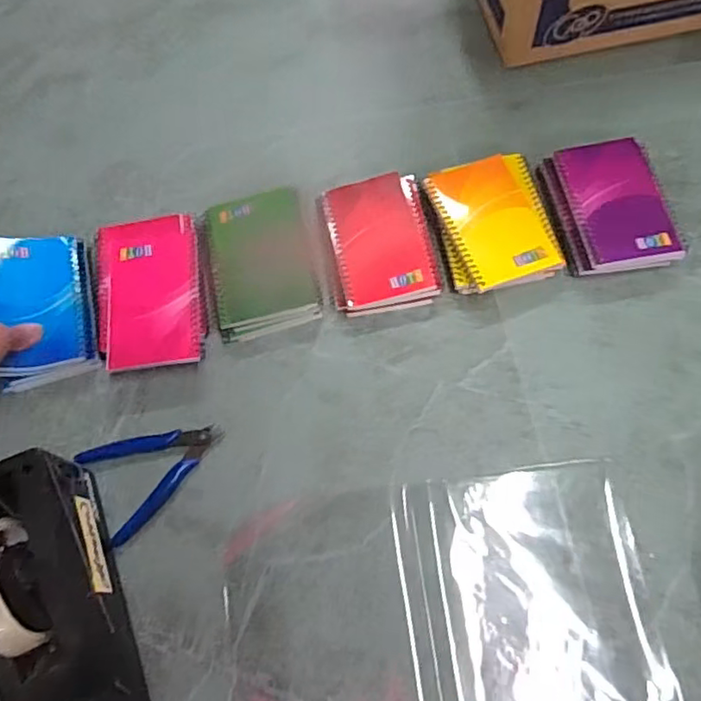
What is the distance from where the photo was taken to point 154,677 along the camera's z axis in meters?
0.465

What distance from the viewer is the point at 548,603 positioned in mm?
465

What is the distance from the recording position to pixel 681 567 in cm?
47.0

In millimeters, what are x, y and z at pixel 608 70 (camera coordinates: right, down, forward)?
(287, -312, 678)

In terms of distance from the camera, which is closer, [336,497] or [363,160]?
[336,497]

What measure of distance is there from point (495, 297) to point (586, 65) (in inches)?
12.73

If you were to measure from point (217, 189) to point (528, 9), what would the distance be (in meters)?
0.363

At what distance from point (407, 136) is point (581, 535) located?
1.380 feet

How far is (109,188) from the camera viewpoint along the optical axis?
646 millimetres

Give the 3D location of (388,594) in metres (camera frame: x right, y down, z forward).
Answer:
(0.029, 0.190, 0.475)

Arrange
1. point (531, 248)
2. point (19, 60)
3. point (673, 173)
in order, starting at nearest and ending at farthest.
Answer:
1. point (531, 248)
2. point (673, 173)
3. point (19, 60)

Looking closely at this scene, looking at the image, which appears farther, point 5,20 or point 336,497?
point 5,20

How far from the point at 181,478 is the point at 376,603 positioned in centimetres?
19.2

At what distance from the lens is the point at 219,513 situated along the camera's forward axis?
507mm

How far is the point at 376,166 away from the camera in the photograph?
0.624m

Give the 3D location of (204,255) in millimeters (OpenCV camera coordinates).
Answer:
(-138, -90, 573)

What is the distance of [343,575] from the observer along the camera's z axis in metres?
0.483

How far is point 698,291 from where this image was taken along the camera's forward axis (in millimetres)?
552

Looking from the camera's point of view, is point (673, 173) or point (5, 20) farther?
point (5, 20)

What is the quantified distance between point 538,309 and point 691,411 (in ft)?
0.500

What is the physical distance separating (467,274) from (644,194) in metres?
0.185

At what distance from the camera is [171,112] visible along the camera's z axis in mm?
686

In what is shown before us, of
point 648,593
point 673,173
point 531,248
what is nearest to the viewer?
point 648,593
